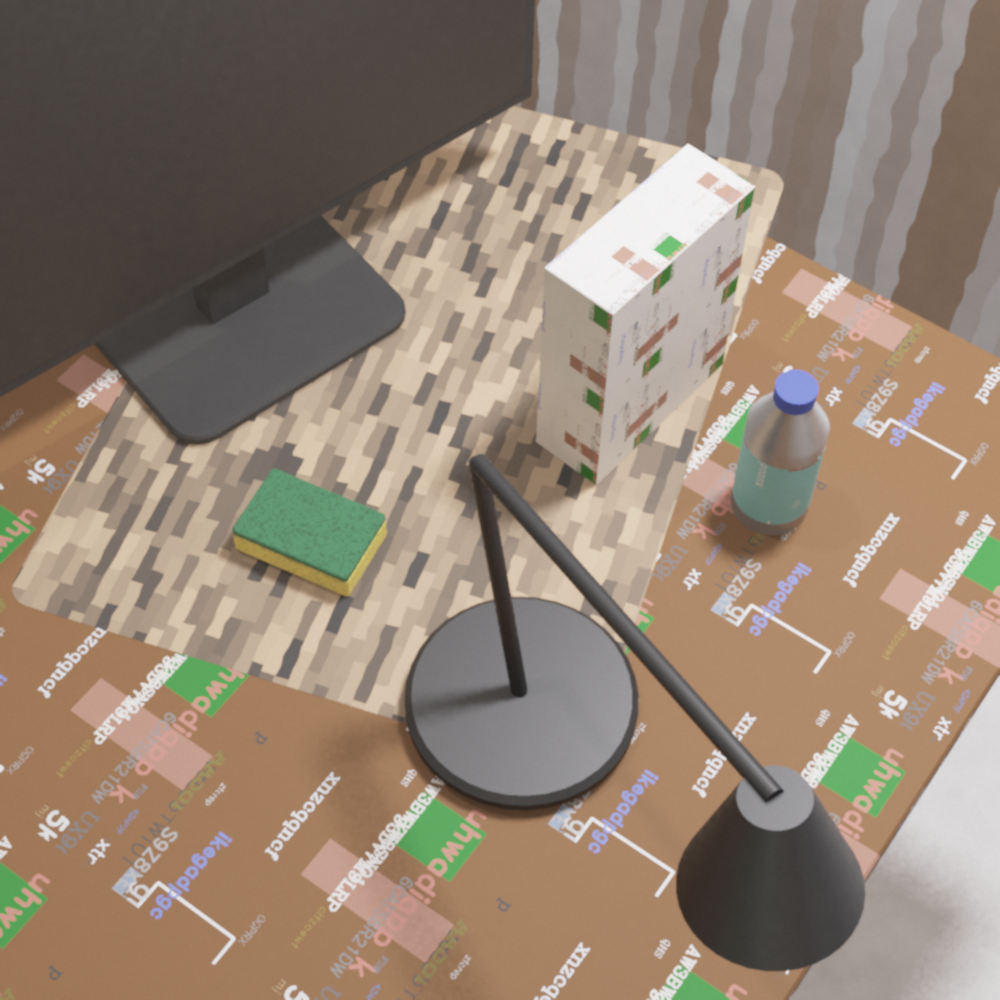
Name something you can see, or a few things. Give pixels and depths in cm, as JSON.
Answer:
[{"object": "box", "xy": [640, 311], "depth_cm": 129.8}, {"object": "bottle", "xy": [780, 456], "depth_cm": 132.8}]

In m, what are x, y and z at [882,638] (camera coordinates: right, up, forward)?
(0.278, -0.101, 1.364)

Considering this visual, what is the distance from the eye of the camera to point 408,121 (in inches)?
57.95

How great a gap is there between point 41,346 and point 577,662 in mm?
452

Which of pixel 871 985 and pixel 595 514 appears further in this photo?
pixel 871 985

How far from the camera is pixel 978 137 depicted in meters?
1.77

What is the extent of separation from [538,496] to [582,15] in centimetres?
76.1

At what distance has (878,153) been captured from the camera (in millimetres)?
1868

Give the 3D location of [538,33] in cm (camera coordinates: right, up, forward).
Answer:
(4.2, 51.0, 205.3)

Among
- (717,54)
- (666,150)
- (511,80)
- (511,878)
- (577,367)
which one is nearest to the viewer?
(511,878)

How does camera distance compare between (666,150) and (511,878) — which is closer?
(511,878)

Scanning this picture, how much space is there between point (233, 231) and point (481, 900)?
53.6 centimetres

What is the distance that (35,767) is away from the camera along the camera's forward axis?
4.263 feet

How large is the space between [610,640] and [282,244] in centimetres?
45.7

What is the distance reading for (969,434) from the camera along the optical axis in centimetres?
146.6

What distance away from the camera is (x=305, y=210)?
1.46 m

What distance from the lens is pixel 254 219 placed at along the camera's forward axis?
1.43 meters

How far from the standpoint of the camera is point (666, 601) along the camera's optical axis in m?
1.38
